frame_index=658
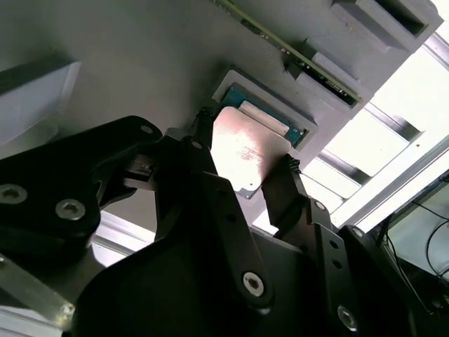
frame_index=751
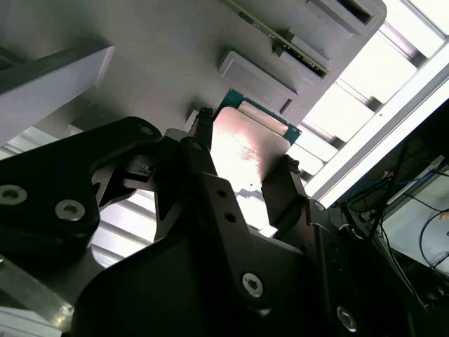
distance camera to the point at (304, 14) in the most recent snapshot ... 17.4 cm
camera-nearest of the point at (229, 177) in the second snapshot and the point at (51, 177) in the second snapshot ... The point at (51, 177) in the second snapshot
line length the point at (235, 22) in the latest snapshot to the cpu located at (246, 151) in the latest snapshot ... 9.0 cm
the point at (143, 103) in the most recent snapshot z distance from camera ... 20.9 cm
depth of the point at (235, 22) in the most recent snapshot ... 17.8 cm
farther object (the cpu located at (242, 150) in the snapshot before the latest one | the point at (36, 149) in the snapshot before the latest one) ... The cpu located at (242, 150) in the snapshot before the latest one
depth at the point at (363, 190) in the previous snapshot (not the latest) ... 19.3 cm
